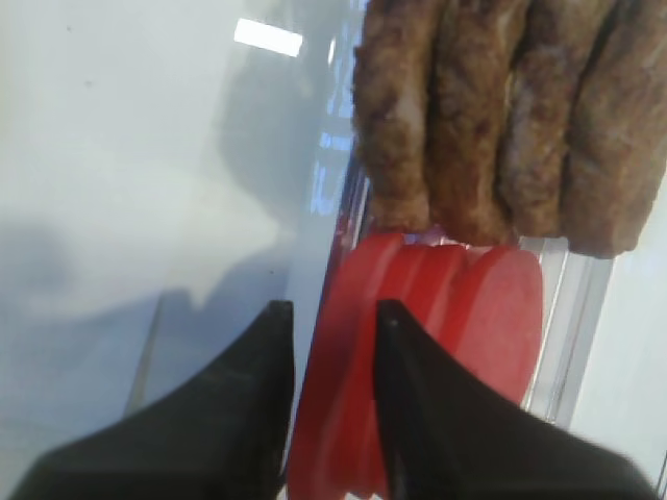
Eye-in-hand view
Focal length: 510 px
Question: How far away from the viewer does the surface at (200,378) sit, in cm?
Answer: 8.2 cm

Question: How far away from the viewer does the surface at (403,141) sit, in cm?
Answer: 11.1 cm

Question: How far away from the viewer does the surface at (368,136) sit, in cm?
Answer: 11.1 cm

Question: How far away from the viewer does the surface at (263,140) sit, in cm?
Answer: 17.8 cm

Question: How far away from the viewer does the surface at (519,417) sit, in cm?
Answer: 7.0 cm

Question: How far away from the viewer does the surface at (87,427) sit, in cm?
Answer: 18.0 cm

